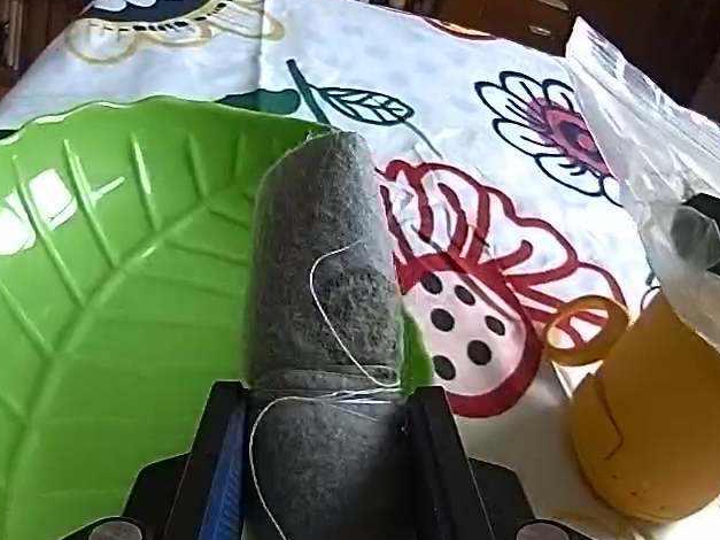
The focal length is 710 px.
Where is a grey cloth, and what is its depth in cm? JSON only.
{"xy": [331, 532], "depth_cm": 10.0}
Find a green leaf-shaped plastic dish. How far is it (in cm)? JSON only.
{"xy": [44, 324], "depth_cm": 22.9}
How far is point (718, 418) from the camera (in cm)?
18.9
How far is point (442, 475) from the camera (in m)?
0.092
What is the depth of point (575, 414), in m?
0.242
